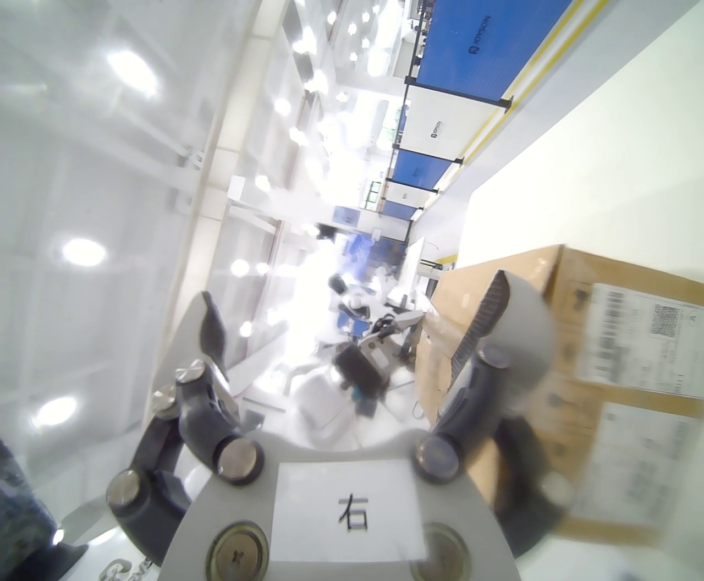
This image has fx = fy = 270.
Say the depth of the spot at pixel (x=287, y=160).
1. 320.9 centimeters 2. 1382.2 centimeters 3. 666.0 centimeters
3
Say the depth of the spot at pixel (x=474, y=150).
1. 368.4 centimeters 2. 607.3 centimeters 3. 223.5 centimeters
1
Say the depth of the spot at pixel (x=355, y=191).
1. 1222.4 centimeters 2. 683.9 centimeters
2
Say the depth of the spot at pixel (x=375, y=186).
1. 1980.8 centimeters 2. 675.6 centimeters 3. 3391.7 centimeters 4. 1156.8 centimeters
2
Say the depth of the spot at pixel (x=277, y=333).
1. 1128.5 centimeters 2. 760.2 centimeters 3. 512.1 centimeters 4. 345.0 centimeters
2
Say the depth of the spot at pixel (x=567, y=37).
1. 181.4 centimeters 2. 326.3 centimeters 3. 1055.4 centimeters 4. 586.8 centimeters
1
